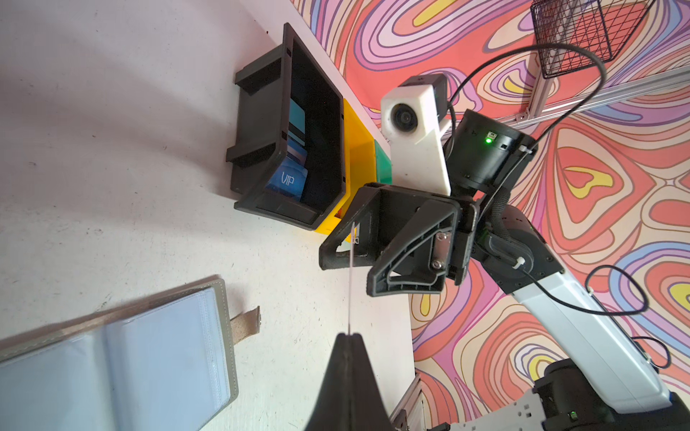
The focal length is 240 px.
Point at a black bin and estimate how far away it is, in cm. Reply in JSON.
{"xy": [284, 75], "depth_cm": 23.2}
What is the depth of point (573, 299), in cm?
24.9
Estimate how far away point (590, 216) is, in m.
0.662
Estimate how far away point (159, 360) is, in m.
0.170
